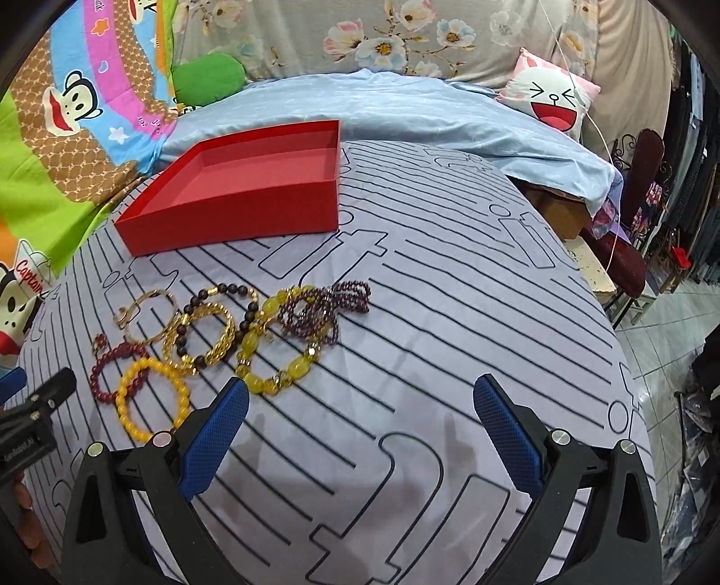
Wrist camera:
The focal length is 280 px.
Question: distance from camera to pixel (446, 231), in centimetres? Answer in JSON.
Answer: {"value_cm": 24.3}

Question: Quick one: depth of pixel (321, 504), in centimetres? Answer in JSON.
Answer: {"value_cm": 11.0}

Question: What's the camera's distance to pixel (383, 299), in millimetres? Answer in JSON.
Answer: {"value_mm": 193}

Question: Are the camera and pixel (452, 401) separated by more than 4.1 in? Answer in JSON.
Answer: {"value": true}

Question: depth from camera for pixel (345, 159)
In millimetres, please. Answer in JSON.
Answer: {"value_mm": 357}

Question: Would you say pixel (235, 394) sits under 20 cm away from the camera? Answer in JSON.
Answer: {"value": true}

